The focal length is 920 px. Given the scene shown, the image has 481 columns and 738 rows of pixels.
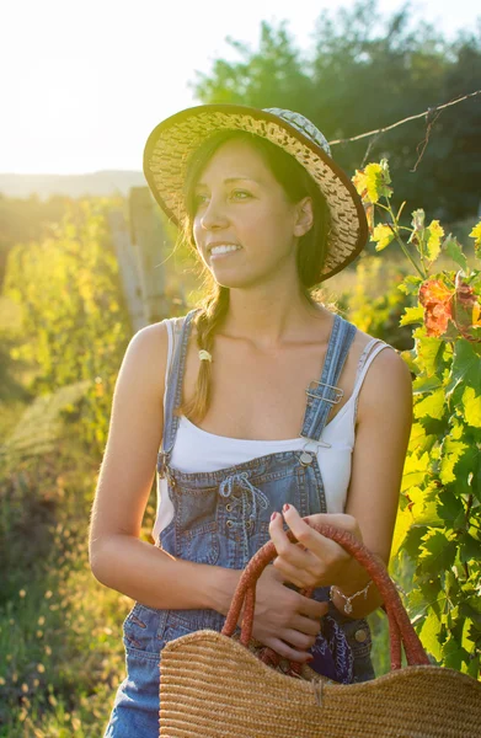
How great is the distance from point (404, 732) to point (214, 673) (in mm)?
302

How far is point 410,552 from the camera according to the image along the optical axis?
1.98 metres

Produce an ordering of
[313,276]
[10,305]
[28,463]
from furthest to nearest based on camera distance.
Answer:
1. [10,305]
2. [28,463]
3. [313,276]

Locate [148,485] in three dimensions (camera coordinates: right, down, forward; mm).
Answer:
(-208, 262, 2066)

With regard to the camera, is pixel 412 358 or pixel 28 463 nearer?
pixel 412 358

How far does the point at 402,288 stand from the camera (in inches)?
79.4

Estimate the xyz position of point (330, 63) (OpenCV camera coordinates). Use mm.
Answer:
(3283, -11176, 33469)

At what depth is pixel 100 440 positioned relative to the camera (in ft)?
21.9

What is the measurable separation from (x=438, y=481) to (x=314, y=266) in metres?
0.66

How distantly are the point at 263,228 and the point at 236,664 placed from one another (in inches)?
40.8

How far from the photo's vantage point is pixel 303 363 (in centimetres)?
212

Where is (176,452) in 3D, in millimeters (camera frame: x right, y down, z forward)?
(-141, 183, 2016)

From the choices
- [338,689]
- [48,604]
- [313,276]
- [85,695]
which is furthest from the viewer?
[48,604]

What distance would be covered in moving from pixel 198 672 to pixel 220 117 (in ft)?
4.00

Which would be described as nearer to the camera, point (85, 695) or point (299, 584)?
point (299, 584)

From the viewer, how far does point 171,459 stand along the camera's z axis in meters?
2.02

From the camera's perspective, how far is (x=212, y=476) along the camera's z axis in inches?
77.0

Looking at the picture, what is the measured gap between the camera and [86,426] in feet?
24.7

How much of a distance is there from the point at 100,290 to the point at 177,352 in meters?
5.71

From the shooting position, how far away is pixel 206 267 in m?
2.34

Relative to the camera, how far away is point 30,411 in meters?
8.74

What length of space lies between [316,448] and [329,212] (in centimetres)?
64
